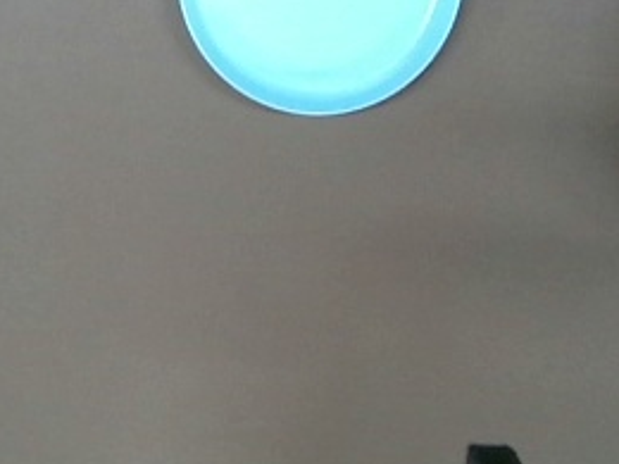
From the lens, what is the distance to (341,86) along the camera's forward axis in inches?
24.37

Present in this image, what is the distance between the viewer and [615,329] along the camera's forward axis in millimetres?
673

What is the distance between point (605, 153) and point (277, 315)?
25.4 centimetres

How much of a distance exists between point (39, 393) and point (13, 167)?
171 mm

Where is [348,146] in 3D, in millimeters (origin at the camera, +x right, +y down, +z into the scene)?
(26, -60, 637)

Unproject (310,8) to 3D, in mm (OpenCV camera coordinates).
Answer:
(0, -150, 607)

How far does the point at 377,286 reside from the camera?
664mm

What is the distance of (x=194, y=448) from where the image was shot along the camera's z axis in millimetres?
696

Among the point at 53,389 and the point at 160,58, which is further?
the point at 53,389

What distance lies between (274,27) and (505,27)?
0.507 feet

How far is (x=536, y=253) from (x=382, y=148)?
131 mm

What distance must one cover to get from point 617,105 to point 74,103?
1.216 feet

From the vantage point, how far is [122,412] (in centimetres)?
68.9

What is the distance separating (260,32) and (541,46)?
0.619 feet

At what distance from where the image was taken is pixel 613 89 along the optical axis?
628 mm

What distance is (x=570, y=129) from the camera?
636 millimetres

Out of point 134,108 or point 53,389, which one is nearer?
point 134,108

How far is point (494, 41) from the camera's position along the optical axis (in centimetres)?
61.9

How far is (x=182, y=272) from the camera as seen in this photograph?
2.167 ft

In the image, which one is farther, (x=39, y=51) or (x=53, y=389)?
(x=53, y=389)

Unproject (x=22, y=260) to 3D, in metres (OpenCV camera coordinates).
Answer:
(-0.207, 0.020, 0.658)
